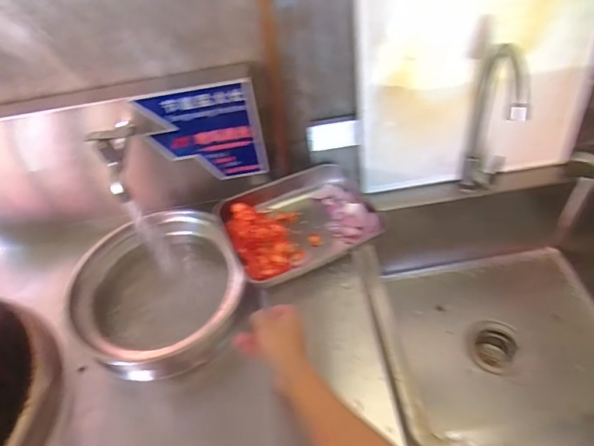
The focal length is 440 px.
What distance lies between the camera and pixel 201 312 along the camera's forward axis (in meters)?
0.791

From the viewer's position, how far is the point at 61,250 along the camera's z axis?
946mm

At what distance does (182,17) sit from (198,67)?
0.277 feet

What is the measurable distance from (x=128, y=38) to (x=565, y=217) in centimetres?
88.0

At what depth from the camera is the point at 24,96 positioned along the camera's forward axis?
75.7 centimetres

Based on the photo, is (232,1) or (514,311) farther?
(514,311)

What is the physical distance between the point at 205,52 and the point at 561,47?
0.581 meters

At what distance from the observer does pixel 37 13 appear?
658 millimetres

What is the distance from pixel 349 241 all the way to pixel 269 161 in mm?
236

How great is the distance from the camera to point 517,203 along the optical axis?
0.959 metres

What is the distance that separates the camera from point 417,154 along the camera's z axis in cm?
81.5

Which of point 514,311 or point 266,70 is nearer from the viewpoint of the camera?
point 266,70

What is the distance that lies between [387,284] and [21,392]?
70.5 centimetres

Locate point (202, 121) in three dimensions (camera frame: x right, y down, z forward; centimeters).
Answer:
(-16.4, -17.6, 76.0)

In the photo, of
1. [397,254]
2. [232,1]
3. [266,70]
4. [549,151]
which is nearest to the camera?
[232,1]

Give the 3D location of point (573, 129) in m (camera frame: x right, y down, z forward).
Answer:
(0.501, -0.170, 0.795)

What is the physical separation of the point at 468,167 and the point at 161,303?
615 mm

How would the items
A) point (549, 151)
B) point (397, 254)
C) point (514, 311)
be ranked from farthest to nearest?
point (397, 254)
point (514, 311)
point (549, 151)

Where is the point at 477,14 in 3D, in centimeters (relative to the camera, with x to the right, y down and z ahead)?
(27.2, -31.4, 66.1)

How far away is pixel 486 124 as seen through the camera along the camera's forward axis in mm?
756

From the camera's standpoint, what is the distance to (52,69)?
715 mm

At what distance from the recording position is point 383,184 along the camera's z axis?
33.37 inches
